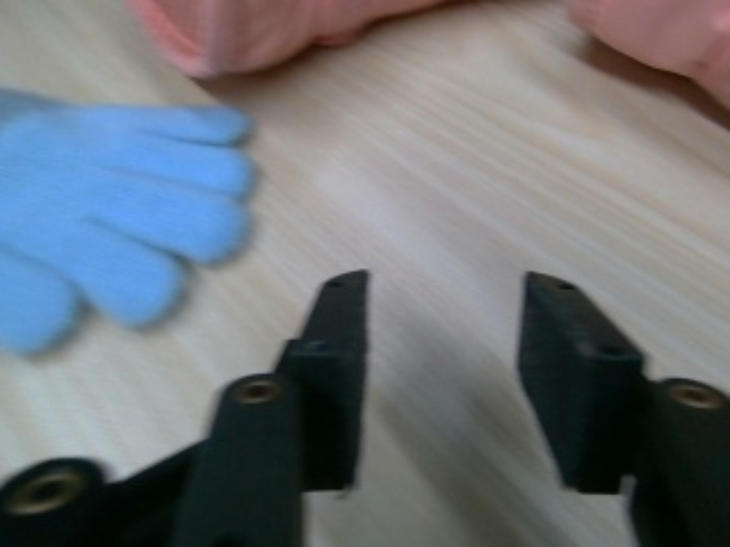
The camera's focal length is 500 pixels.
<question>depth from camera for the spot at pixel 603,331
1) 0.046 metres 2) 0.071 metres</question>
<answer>2</answer>
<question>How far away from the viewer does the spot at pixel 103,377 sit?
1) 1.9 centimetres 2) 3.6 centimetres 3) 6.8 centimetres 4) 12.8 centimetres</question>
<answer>4</answer>
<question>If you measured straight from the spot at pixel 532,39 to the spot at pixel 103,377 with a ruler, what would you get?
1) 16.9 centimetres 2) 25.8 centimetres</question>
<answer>1</answer>
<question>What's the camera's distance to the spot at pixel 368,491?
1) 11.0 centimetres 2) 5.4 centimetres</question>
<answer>1</answer>
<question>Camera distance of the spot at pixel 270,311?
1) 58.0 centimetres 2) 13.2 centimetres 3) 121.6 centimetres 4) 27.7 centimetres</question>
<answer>2</answer>
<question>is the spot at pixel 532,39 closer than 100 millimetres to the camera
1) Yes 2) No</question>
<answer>2</answer>
